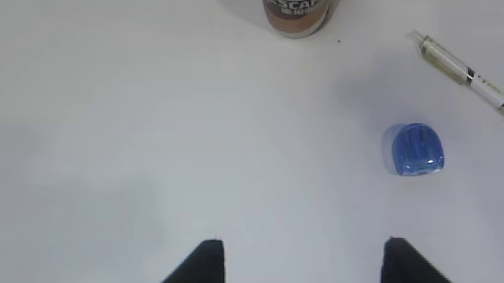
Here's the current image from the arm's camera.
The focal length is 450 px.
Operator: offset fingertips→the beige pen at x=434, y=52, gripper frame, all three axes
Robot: 11.1 centimeters to the right, 1.5 centimeters up and 28.1 centimeters forward to get there.
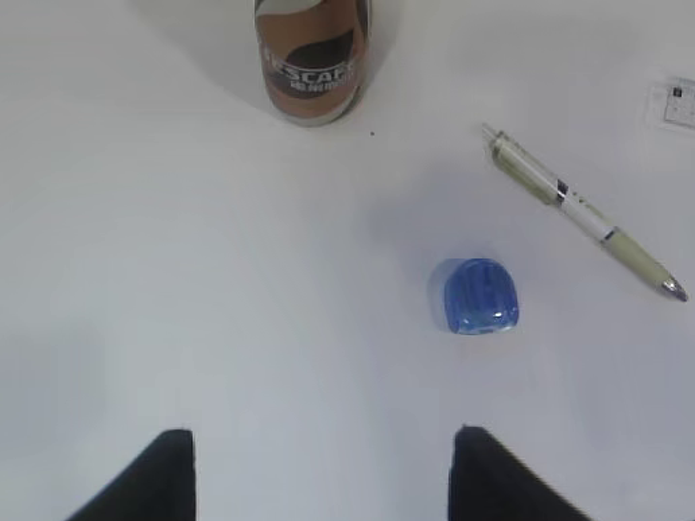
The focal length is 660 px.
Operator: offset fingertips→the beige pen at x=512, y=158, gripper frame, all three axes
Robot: 11.0 centimeters to the right, 1.4 centimeters up and 28.2 centimeters forward to get there.
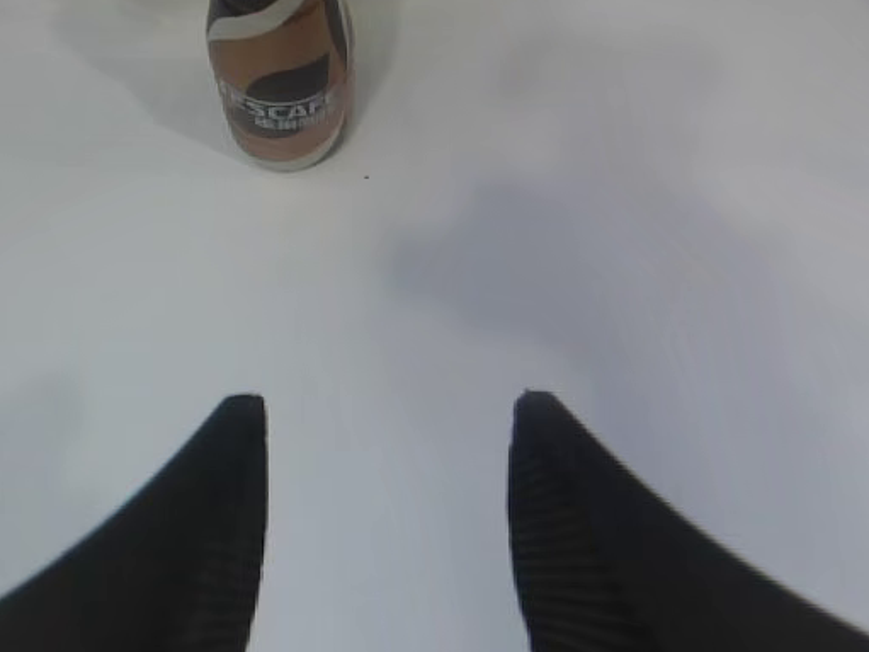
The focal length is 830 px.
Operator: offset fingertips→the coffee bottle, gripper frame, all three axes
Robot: 3.6 centimeters to the left, 4.0 centimeters up and 19.0 centimeters forward to get there.
